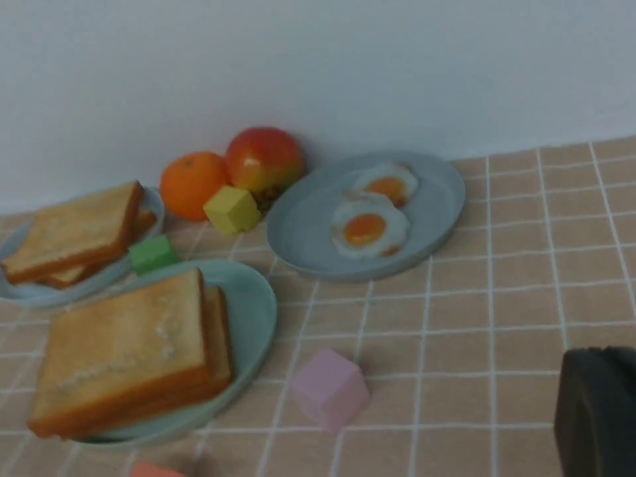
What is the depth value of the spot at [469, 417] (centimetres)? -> 36.7 cm
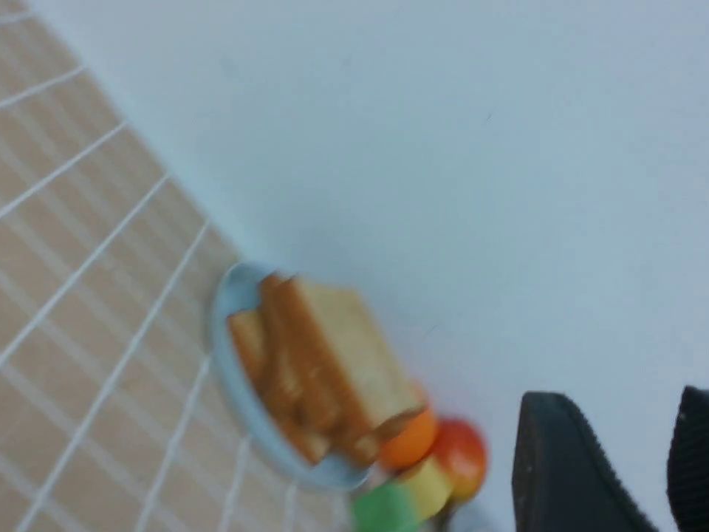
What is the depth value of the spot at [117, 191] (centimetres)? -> 46.6 cm
